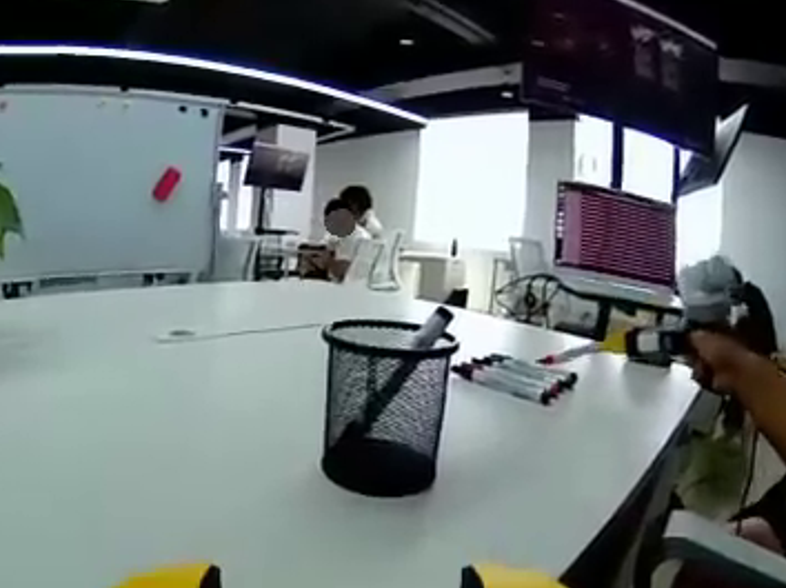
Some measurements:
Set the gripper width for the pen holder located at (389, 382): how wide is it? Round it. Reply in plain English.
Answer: The physical width of the pen holder located at (389, 382) comes out to 3 inches.
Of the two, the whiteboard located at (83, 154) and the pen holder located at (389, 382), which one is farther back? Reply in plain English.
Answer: Depth comparison of the whiteboard located at (83, 154) and the pen holder located at (389, 382): the farther is the whiteboard.
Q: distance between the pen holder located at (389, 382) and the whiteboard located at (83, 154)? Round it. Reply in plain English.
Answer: The pen holder located at (389, 382) and the whiteboard located at (83, 154) are 54 inches apart.
